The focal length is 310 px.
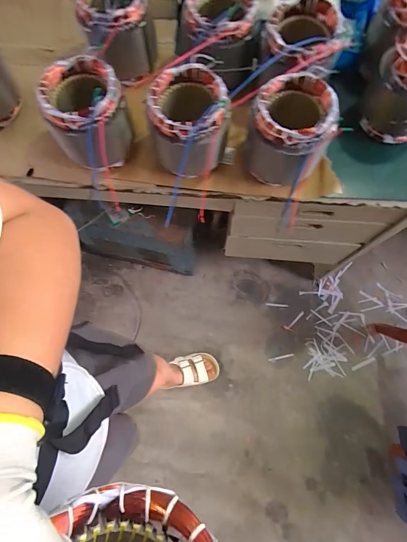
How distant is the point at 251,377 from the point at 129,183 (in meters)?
0.964

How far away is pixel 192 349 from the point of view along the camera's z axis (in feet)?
4.458

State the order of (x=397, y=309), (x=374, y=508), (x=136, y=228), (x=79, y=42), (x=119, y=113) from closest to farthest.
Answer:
(x=119, y=113)
(x=79, y=42)
(x=136, y=228)
(x=374, y=508)
(x=397, y=309)

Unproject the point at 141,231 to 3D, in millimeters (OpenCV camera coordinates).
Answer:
(-209, -133, 1056)

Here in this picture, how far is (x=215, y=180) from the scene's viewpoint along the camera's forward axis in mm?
696

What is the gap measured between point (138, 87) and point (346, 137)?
0.489 m

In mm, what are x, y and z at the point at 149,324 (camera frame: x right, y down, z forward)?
(-242, 241, 1397)

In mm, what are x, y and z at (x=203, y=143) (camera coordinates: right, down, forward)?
(0, -233, 570)

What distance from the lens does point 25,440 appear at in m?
0.167

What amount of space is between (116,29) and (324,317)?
4.095 ft

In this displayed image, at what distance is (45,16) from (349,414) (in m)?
1.671

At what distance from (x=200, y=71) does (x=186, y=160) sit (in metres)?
0.154

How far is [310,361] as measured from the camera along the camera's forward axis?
1.332m

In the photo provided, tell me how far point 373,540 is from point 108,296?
55.04 inches

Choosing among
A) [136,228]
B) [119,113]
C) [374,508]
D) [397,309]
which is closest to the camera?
[119,113]

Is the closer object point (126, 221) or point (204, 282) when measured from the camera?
point (126, 221)

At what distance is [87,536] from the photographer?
21.1 centimetres

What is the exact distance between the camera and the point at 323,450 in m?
1.252

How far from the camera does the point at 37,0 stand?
814 millimetres

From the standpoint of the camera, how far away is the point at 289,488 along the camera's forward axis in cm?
122.8

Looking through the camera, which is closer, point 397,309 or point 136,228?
point 136,228

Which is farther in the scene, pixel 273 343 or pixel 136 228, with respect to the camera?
pixel 273 343

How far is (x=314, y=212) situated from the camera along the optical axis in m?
0.790
